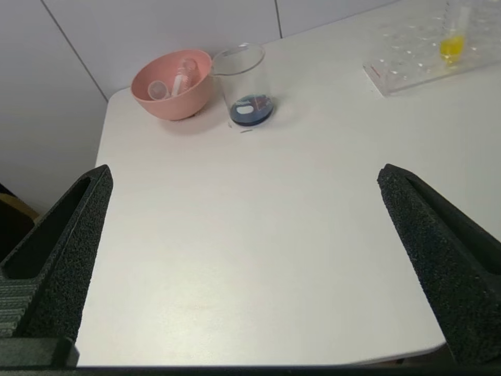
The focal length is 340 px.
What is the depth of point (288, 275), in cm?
38.0
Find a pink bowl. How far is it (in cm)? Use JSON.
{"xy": [175, 104], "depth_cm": 54.2}
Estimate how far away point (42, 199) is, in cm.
100.3
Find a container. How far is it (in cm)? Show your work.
Pixel: (244, 83)
Opposite edges: (235, 47), (250, 125)
Span in pixels = sqrt((250 - 235)^2 + (125 - 47)^2) = 79 px
True span: about 13.2 cm
Distance from the camera = focal length * true span / span in pixels = 340 * 13.2 / 79 = 56.8 cm
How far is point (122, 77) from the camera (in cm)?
71.6
